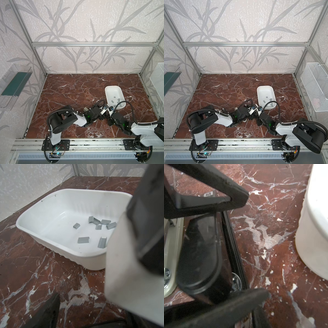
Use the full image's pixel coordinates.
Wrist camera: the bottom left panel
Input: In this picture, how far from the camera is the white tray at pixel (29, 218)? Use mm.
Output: I'd say 245 millimetres.
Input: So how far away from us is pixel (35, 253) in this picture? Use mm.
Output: 243 millimetres.
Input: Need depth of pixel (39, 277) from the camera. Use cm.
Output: 19.6 centimetres or so.
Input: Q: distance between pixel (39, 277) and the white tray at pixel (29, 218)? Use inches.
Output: Roughly 5.6 inches in a straight line.
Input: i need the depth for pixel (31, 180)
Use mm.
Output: It's 480 millimetres away.
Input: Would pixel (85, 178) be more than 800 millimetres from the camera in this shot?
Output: nope
